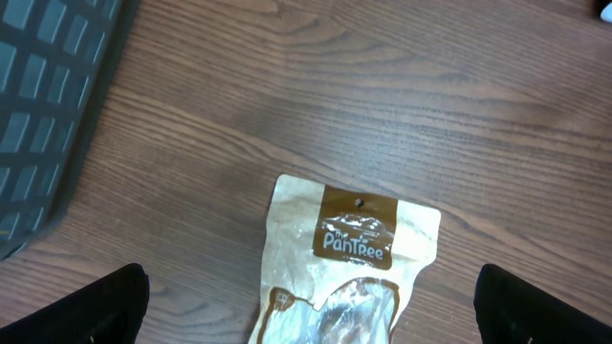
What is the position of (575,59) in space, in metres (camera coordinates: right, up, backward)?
(0.249, 0.106, -0.286)

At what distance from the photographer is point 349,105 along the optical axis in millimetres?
287

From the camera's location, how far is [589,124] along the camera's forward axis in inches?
11.34

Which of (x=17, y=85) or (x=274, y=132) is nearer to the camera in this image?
(x=17, y=85)

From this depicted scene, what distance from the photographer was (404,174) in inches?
11.37

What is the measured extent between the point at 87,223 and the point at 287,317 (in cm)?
20.6

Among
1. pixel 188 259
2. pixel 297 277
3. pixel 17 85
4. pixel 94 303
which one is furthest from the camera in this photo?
pixel 188 259

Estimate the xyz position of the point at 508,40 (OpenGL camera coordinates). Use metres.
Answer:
(0.187, 0.123, -0.286)

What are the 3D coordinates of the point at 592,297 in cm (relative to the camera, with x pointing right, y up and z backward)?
(27.1, -11.9, -29.3)

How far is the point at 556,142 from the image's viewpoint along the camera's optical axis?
0.288 m

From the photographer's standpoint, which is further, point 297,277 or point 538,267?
point 538,267

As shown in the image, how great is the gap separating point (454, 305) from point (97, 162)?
362 millimetres

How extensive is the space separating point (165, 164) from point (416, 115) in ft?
0.777

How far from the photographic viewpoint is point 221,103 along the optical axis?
286 mm

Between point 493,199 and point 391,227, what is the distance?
0.105 m

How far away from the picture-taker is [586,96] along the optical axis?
0.287 m

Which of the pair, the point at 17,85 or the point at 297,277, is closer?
the point at 17,85

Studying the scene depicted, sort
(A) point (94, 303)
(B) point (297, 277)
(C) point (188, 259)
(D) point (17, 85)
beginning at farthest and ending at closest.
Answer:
(C) point (188, 259), (B) point (297, 277), (D) point (17, 85), (A) point (94, 303)

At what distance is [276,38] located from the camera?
285 mm

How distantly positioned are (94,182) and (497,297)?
32.4 centimetres

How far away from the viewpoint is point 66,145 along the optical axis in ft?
0.792

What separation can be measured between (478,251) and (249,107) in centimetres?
25.4

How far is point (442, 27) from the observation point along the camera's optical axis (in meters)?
0.285
